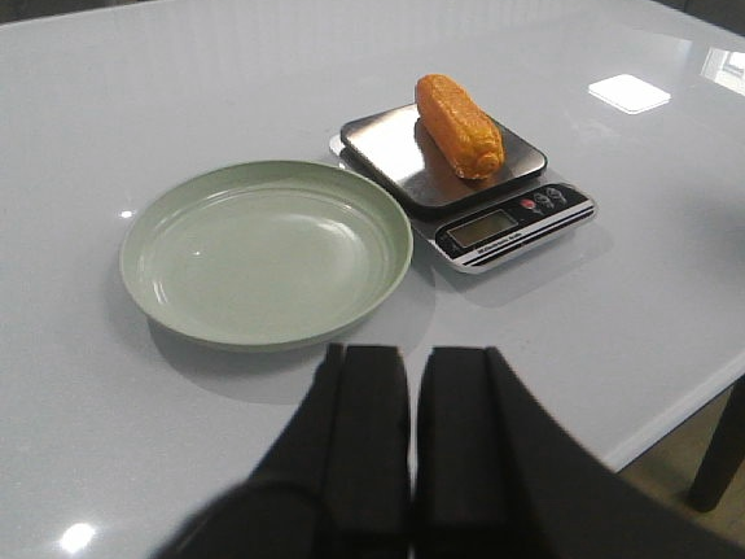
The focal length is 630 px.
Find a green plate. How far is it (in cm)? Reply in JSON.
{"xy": [266, 252], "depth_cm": 46.4}
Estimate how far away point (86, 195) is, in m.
0.518
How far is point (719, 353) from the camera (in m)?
0.429
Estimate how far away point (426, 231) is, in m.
0.466
